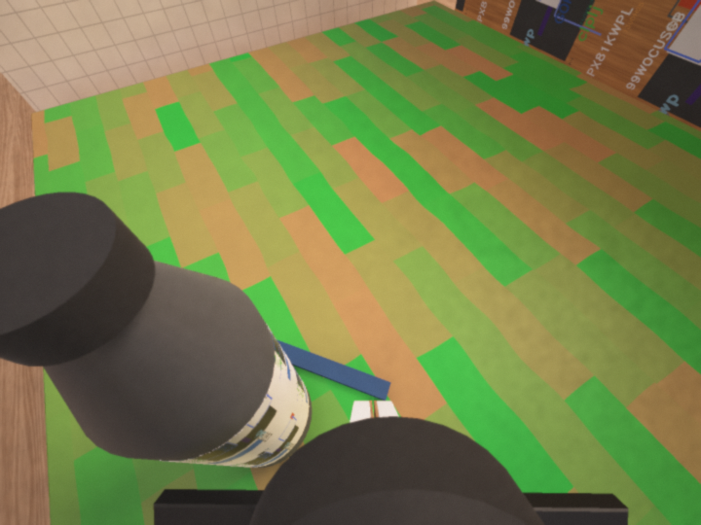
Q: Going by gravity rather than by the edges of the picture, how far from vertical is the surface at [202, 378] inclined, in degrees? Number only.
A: 23
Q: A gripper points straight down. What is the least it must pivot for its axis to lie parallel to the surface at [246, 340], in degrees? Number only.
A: 23
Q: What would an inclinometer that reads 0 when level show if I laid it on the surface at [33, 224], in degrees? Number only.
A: 0
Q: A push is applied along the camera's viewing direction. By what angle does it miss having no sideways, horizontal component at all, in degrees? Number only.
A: 34
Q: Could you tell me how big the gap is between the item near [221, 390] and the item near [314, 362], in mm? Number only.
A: 5
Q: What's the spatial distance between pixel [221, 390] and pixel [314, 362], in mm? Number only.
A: 129
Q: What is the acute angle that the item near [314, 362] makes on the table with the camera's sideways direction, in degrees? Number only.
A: 21
